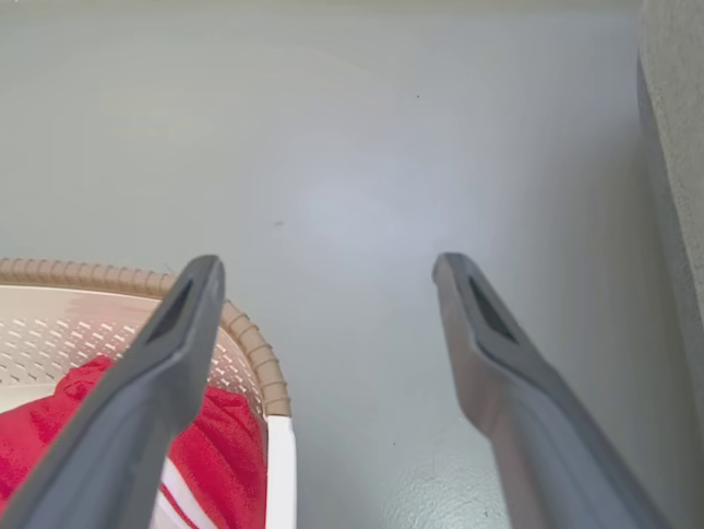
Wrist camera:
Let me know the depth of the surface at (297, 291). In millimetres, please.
372 mm

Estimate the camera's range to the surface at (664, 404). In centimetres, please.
32.8 cm

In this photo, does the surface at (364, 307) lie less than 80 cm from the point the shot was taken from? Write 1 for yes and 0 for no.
1

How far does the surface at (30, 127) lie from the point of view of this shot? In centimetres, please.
45.2 cm

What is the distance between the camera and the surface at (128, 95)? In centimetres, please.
46.0 cm

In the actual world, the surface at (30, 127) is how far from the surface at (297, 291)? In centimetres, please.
30.1 cm

